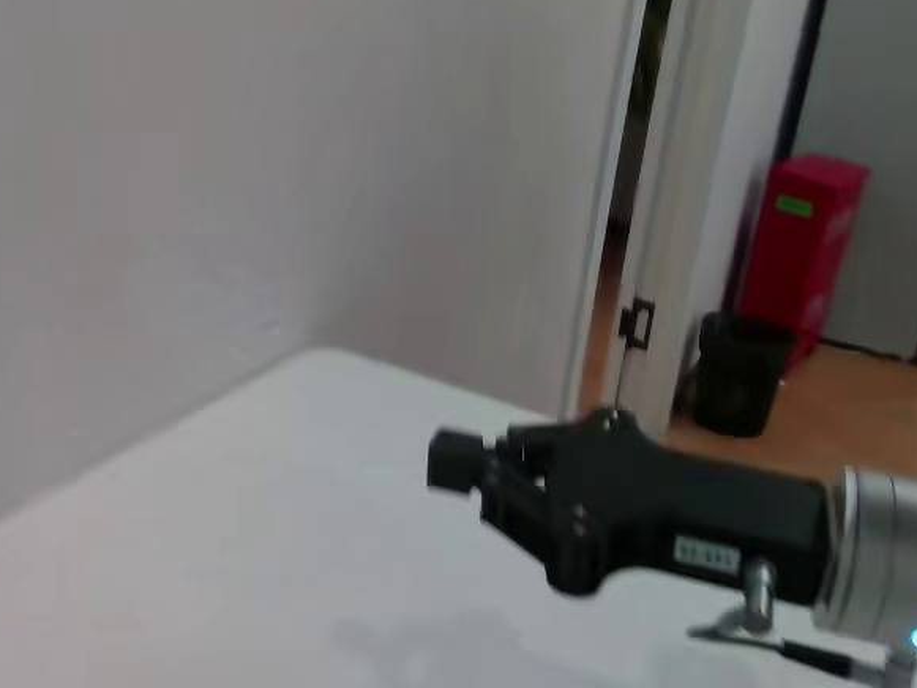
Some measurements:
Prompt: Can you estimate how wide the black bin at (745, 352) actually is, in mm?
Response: Approx. 182 mm.

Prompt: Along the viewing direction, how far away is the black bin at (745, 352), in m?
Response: Approx. 2.235 m.

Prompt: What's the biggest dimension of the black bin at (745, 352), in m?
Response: Approx. 0.295 m.

